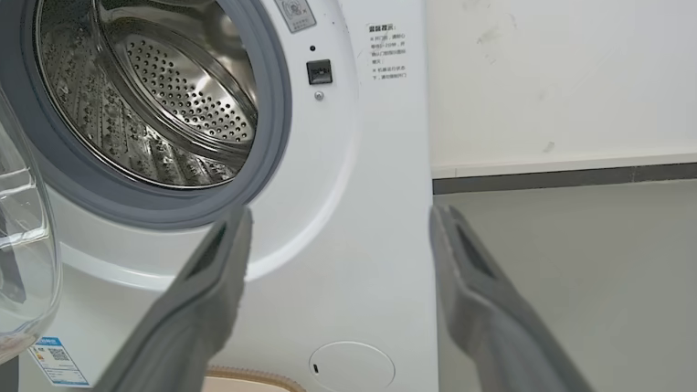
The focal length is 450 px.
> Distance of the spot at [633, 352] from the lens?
688 mm
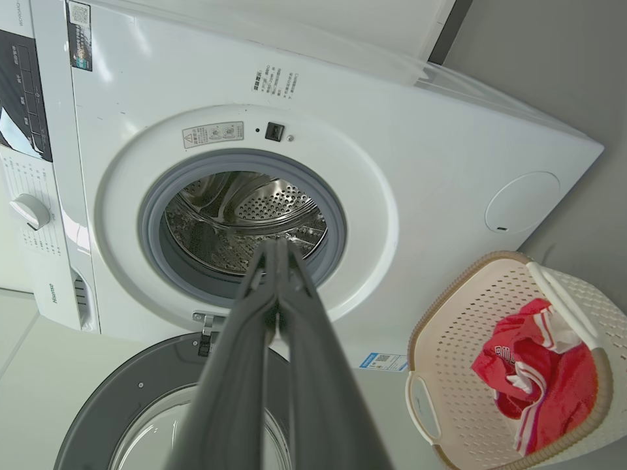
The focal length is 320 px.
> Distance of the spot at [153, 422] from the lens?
514 mm
